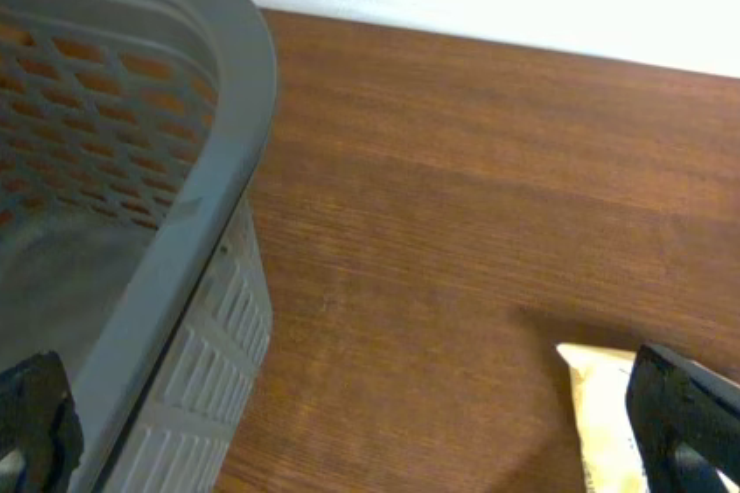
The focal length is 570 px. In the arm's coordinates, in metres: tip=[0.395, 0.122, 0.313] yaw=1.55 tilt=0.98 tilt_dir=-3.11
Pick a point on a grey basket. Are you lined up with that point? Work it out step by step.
Grey basket: at (34, 74)
Going straight down, the gripper lands at: (387, 476)
Error right in the image ≈ -0.170 m
Error up in the image ≈ 0.168 m
Image right, in the arm's axes = (cos(yaw), sin(yaw)) = (cos(1.55), sin(1.55)) = (0.021, 1.000)
Image up, in the arm's axes = (-sin(yaw), cos(yaw)) = (-1.000, 0.021)
Move = error right × image right + error up × image up = -0.170 × (0.021, 1.000) + 0.168 × (-1.000, 0.021) = (-0.172, -0.166) m
New position = tip + move = (0.395, 0.122) + (-0.172, -0.166) = (0.223, -0.044) m
Distance to move = √((-0.172)² + (-0.166)²) = 0.239 m
Lined up (within 0.02 m)? 0.239 ≥ 0.02, so no
